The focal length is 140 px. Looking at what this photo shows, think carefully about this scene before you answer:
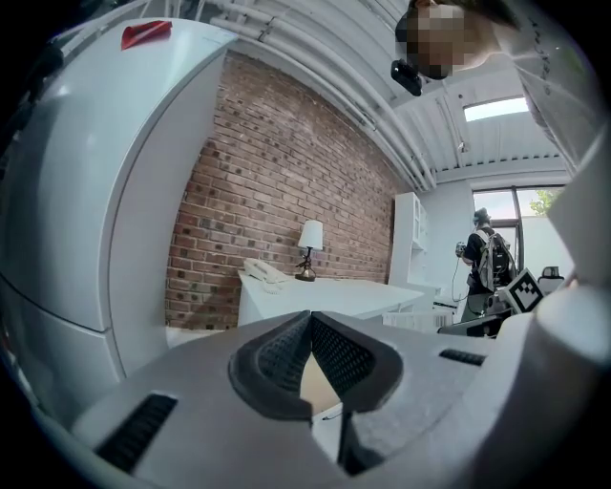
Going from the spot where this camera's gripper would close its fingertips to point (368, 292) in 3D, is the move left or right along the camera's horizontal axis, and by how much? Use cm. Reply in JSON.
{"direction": "right", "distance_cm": 35.5}

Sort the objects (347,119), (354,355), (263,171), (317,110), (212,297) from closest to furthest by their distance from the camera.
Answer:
(354,355) < (212,297) < (263,171) < (317,110) < (347,119)

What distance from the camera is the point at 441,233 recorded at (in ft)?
6.678

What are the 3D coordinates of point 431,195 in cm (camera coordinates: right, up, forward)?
(245.5, 95.2, 227.1)

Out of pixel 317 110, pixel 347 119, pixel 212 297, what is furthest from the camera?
pixel 347 119

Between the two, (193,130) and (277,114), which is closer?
(193,130)

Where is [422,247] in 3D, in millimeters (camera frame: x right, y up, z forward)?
(1715, -71, 1819)

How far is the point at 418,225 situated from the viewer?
5.350 ft

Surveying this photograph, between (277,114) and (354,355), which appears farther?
(277,114)

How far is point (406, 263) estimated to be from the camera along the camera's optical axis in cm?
149.8

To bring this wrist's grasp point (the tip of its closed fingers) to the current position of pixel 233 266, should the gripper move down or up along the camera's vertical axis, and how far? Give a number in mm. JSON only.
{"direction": "down", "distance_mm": 83}

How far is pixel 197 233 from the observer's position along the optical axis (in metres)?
0.649

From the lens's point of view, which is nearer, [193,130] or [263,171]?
[193,130]

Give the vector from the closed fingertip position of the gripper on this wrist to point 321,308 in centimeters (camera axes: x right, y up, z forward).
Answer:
(3.6, -16.1, 33.2)

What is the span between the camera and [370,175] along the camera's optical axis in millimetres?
1512

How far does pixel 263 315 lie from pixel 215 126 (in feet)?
3.439

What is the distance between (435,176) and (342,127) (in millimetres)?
2338

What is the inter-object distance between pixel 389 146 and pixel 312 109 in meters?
1.168

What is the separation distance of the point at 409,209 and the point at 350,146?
1.048m

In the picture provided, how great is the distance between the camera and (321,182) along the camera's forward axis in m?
1.101

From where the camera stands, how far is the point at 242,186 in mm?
776

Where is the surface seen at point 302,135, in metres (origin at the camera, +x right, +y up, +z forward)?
(-0.043, 0.859, 0.988)

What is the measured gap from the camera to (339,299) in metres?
0.591

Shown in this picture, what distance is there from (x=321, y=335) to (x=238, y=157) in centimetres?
97.8

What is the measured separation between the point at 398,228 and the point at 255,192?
1.700 meters

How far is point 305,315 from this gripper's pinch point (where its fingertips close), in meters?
0.014

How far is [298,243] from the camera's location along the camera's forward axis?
99.6 centimetres
